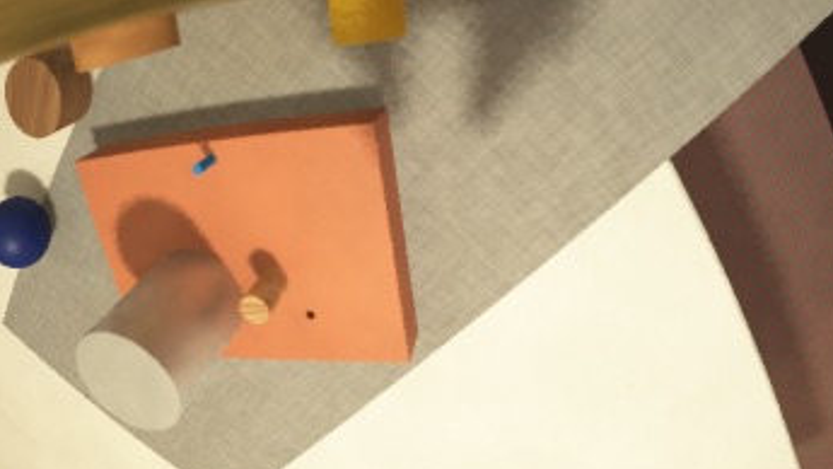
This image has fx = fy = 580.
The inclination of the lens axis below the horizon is 62°.
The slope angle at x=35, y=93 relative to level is 0°.
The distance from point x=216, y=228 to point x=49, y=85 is 10 centimeters.
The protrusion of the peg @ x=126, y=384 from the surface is 7 centimeters.
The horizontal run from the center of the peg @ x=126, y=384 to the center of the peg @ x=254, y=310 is 4 centimeters.
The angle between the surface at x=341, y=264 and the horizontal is 0°.
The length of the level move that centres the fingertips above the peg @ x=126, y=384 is 13 centimeters.
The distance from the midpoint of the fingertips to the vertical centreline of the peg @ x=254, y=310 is 8 centimeters.
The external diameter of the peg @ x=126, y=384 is 5 centimeters.
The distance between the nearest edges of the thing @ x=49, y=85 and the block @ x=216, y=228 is 2 centimeters.
